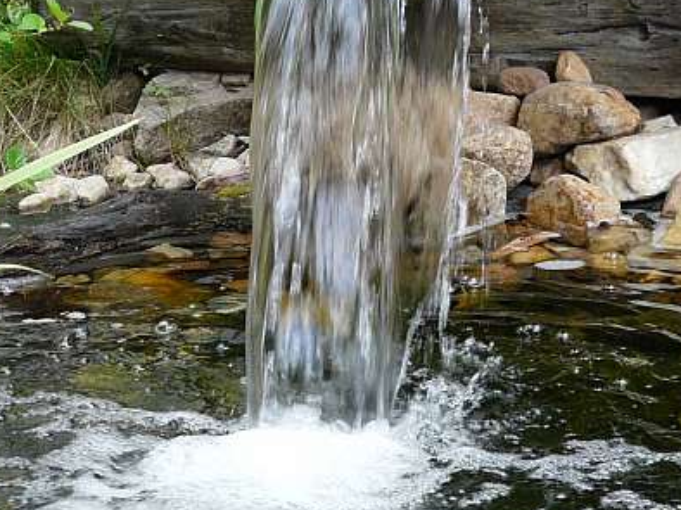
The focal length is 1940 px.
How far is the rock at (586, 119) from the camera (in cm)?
615.2
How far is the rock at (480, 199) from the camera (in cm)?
591.0
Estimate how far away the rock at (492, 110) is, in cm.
623.8
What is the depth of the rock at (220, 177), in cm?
635.9
